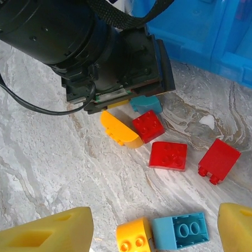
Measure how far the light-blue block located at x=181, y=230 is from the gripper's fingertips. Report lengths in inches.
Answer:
Approximately 6.2 in.
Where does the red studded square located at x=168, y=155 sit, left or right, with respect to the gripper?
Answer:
Right.
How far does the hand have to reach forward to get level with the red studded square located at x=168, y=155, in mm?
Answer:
Approximately 160 mm.
